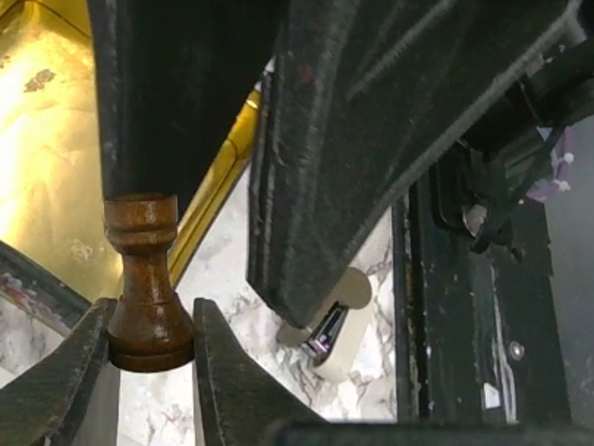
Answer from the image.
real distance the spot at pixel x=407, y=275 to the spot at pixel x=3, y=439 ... 16in
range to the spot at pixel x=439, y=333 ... 18in
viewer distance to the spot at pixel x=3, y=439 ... 3in
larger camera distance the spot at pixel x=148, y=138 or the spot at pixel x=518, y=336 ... The spot at pixel x=518, y=336
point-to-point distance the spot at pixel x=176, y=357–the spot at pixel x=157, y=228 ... 1in
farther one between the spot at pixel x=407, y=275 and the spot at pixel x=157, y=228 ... The spot at pixel x=407, y=275
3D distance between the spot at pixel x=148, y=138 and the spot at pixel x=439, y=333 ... 14in
